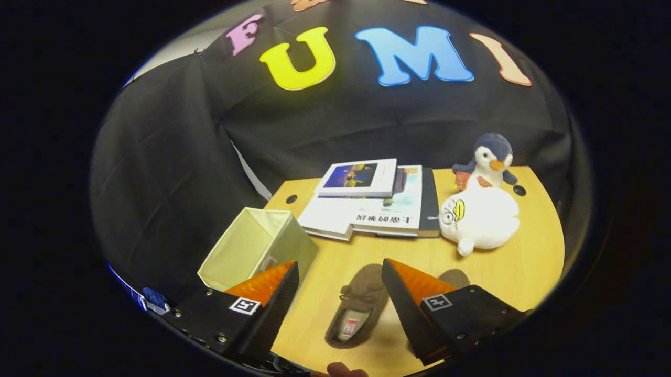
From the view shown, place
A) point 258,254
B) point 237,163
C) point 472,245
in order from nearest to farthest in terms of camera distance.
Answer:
point 472,245 < point 258,254 < point 237,163

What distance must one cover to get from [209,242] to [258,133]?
775 mm

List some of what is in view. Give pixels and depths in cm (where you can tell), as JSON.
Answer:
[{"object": "white plush toy", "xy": [479, 218], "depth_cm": 25.3}, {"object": "wooden table", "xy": [524, 272]}, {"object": "brown slipper-like shoe", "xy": [359, 309]}, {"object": "penguin plush", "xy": [490, 159]}, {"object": "pale green fabric storage box", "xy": [256, 248], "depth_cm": 47.1}]

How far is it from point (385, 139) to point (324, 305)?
2.133ft

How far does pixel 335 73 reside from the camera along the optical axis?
47.7 centimetres

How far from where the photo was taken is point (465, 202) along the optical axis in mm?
295

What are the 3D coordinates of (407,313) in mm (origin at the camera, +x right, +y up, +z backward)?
(40, -83, -75)

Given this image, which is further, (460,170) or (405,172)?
(405,172)

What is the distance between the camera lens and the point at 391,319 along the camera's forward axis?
0.251 meters

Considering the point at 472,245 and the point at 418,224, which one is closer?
the point at 472,245

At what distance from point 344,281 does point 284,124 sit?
30.02 inches

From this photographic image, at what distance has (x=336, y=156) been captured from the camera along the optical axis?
75.3 centimetres

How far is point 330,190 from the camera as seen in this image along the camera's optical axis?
0.508m

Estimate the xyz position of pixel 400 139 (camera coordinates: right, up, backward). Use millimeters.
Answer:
(223, 242, -594)

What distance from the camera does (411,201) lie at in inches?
15.76

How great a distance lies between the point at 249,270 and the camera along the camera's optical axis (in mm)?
430

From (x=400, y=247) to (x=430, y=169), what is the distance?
1.037ft

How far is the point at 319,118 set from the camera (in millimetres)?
644
